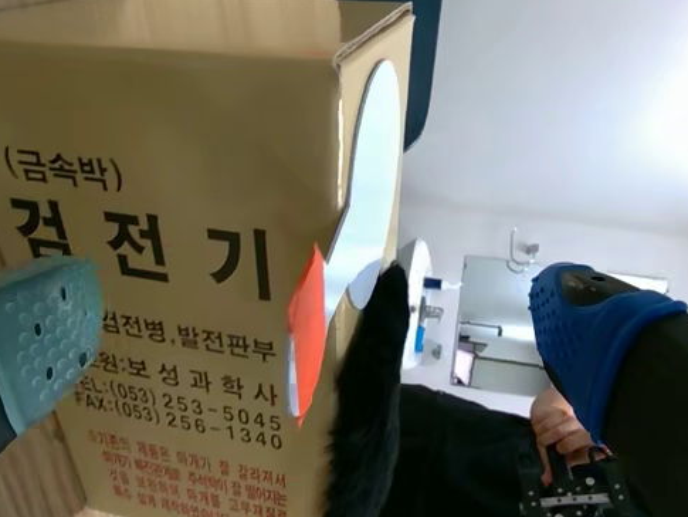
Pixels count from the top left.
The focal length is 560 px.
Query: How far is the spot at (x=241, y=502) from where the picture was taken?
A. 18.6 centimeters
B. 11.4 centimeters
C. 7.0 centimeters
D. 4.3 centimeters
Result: A. 18.6 centimeters
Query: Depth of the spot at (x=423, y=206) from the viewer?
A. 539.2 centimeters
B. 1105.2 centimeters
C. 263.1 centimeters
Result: C. 263.1 centimeters
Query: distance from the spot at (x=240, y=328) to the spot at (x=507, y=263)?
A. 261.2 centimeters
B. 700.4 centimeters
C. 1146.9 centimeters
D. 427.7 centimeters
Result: A. 261.2 centimeters
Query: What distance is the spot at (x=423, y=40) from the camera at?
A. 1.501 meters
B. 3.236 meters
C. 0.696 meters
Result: C. 0.696 meters
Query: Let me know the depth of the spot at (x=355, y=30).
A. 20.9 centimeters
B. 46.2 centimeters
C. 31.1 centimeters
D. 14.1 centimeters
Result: D. 14.1 centimeters
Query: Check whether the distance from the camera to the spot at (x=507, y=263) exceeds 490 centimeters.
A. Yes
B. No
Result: B. No
